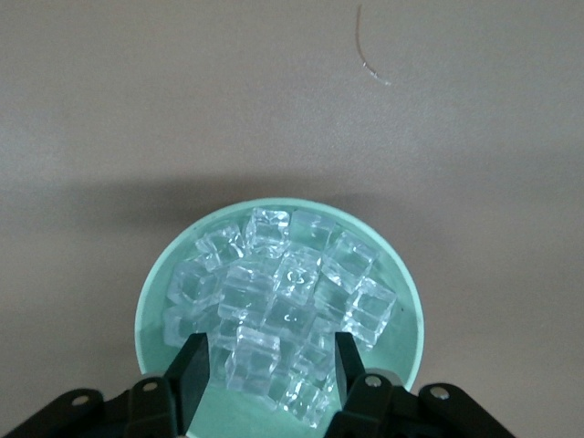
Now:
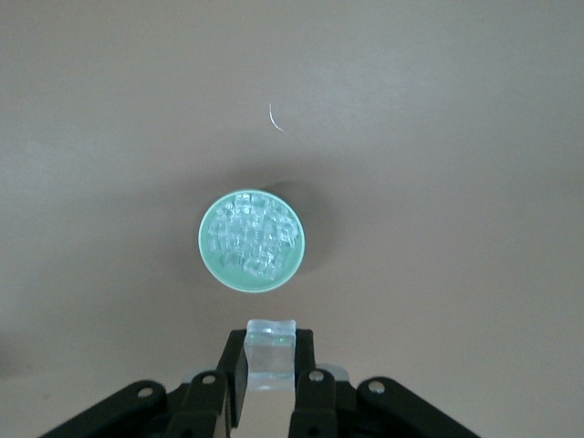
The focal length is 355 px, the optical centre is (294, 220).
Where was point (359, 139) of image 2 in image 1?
[550, 119]
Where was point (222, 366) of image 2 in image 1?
on the gripper
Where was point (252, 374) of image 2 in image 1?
moved
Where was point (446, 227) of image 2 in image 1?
out of view
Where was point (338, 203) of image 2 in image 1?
[475, 259]
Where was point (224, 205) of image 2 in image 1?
[221, 232]
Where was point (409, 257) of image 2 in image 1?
out of view
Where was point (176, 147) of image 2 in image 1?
[119, 75]
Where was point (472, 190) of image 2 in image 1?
out of view
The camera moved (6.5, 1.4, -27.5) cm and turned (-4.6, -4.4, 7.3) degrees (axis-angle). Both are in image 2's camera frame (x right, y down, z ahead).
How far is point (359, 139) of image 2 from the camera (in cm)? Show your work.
Same point in image 1: (550, 119)
Lens distortion: small
Without the rotation = (550, 119) rotated by (4.6, 4.4, -7.3) degrees = (584, 43)
Parallax in x = 584 − 359 = 225 px
Pixels from centre = 584 − 294 = 290 px
Depth = (focal length × move right − pixels from centre × move ahead) ÷ parallax = (355 × 6.5 − 290 × (-27.5)) ÷ 225 = (2307.5 − (-7975)) ÷ 225 = 10282.5 ÷ 225 = 45.7 cm
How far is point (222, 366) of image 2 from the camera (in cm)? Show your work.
Same point in image 1: it moves with the camera, so can't triangulate
Depth by eye ≈ 12.6 cm
